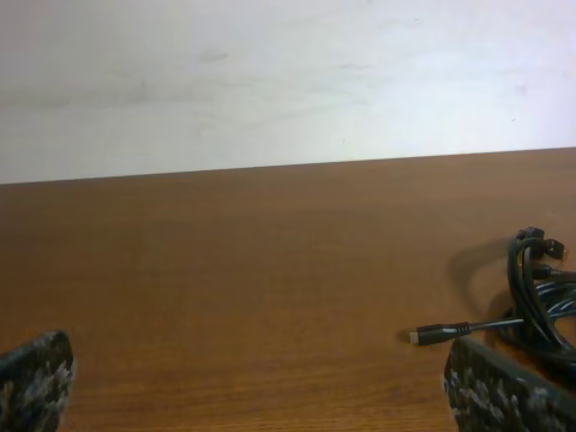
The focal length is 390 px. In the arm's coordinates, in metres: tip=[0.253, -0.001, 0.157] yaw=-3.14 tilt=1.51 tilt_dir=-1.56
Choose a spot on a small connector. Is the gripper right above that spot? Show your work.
Small connector: pixel (436, 334)
Going straight down, the gripper lands: below the picture
Gap right in the picture ≈ 0.120 m
Gap up in the picture ≈ 0.152 m
Picture right, in the arm's axes = (cos(yaw), sin(yaw)) = (cos(-3.14), sin(-3.14)) = (-1.000, -0.002)
Picture up, in the arm's axes = (-sin(yaw), cos(yaw)) = (0.002, -1.000)
Move = gap right · picture right + gap up · picture up = 0.120 · (-1.000, -0.002) + 0.152 · (0.002, -1.000) = (-0.120, -0.152) m
New position = tip + move = (0.253, -0.001) + (-0.120, -0.152) = (0.133, -0.153) m
Length of the move = √((-0.120)² + (-0.152)²) = 0.194 m
Lined up (within 0.02 m)? 0.194 ≥ 0.02, so no
